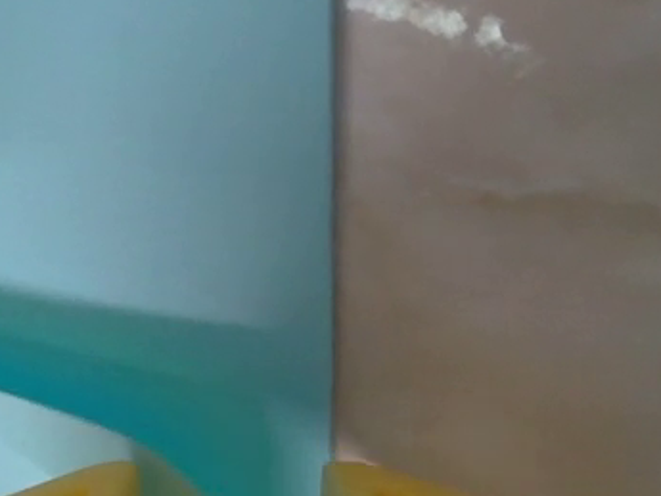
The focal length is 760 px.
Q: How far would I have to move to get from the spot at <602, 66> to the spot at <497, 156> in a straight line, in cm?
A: approximately 1.4 cm
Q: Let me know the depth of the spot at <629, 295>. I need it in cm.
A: approximately 8.7 cm
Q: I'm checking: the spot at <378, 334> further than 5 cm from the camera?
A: yes
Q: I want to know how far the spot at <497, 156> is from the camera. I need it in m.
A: approximately 0.087 m
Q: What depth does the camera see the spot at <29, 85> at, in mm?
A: approximately 104 mm
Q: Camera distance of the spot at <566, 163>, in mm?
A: approximately 85 mm
